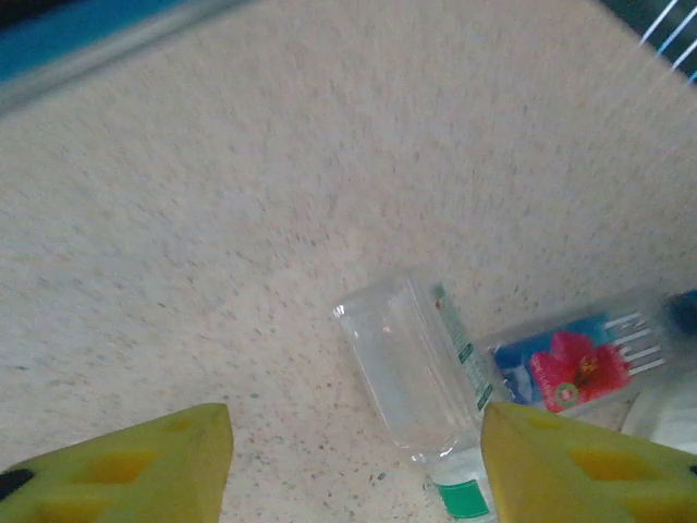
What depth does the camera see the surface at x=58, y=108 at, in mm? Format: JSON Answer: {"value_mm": 351}
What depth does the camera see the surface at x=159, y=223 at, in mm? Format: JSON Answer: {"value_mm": 317}
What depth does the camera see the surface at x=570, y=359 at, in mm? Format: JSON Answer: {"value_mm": 232}
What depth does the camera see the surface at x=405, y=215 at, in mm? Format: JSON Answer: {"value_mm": 322}
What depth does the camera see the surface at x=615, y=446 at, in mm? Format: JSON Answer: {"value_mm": 70}
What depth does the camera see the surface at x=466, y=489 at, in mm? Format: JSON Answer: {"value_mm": 223}
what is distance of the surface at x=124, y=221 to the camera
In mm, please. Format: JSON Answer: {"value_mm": 317}
